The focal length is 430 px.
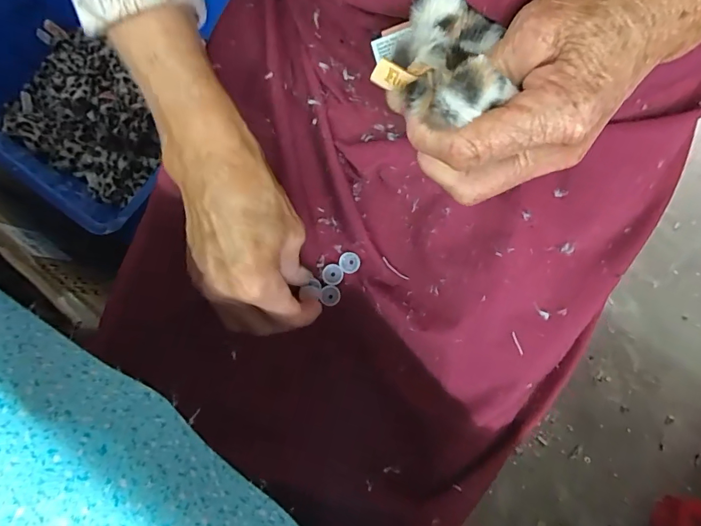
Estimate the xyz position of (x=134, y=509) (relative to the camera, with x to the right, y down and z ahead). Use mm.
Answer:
(-66, 76, 131)

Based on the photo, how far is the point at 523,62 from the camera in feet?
0.61

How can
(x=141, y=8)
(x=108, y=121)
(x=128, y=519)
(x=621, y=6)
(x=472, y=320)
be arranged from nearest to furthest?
1. (x=128, y=519)
2. (x=621, y=6)
3. (x=141, y=8)
4. (x=472, y=320)
5. (x=108, y=121)

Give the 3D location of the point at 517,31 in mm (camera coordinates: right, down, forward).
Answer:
(72, -99, 183)

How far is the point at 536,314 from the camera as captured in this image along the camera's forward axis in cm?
27.0

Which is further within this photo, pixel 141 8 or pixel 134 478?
pixel 141 8

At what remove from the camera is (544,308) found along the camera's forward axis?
0.889 ft

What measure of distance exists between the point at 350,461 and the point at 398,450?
39 millimetres

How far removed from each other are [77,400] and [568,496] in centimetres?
95.9

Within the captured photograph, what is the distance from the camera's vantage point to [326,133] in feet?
0.98

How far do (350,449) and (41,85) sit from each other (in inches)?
42.23

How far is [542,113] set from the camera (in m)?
0.17

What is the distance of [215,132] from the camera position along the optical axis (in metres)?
0.24

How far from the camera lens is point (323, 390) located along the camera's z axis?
0.35 metres

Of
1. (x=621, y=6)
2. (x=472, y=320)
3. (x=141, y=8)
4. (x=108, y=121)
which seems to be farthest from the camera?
(x=108, y=121)

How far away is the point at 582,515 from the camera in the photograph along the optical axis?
32.33 inches

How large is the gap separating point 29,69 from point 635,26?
1.21 meters

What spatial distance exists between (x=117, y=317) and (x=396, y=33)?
275mm

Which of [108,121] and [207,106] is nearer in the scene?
[207,106]

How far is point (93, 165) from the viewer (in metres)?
0.93

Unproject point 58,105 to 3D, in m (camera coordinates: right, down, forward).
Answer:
(-0.637, -0.343, 0.932)

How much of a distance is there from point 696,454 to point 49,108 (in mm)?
1514

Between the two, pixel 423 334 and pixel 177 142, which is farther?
pixel 423 334
